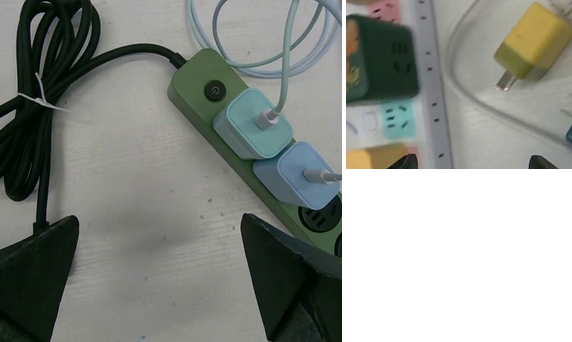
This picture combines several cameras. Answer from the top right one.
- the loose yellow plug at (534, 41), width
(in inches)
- 1.4 inches
